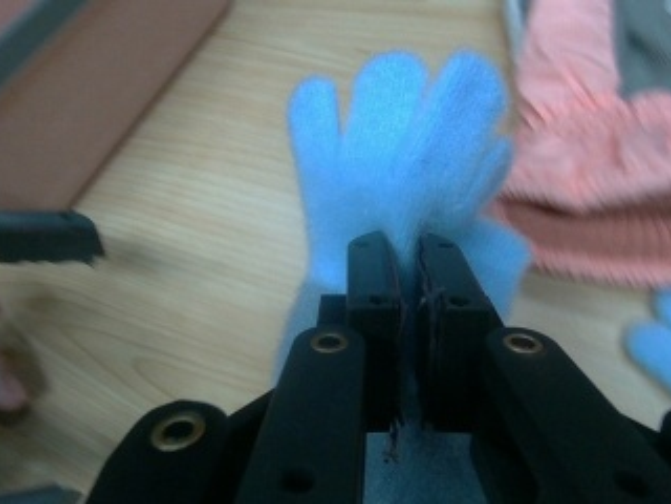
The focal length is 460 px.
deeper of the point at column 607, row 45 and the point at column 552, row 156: The point at column 607, row 45
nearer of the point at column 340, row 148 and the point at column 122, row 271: The point at column 340, row 148
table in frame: True
